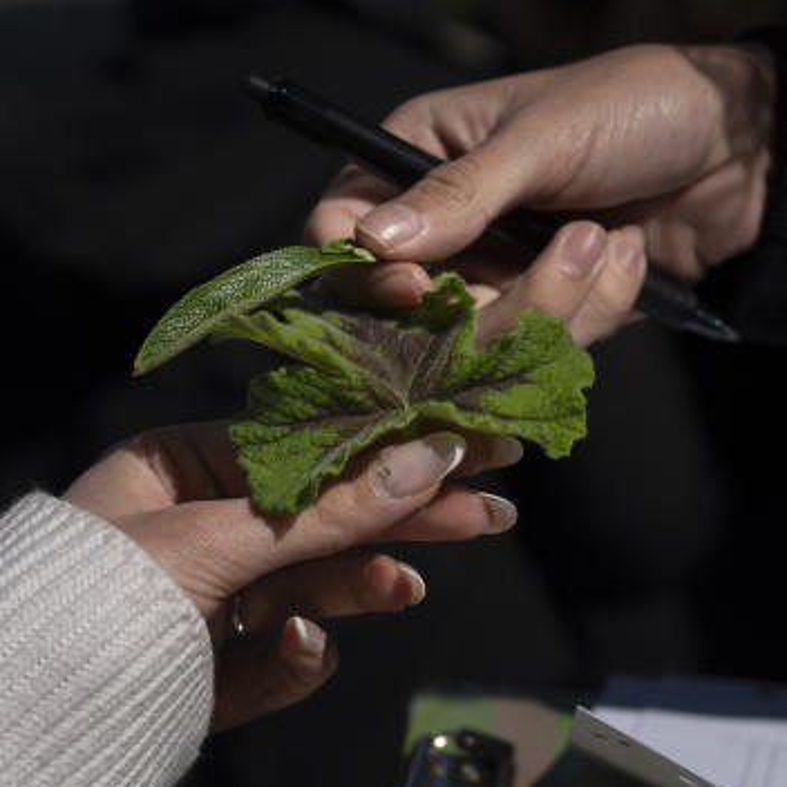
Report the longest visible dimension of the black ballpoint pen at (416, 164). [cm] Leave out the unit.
14.7
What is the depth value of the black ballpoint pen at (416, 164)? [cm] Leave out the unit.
51.0
